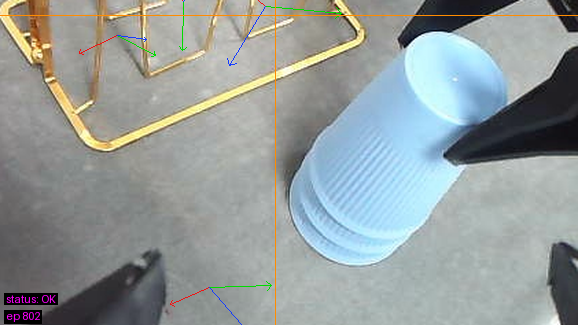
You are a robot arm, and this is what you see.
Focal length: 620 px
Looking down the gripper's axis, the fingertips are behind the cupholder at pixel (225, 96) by 313 mm.
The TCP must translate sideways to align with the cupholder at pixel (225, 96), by 95 mm left.
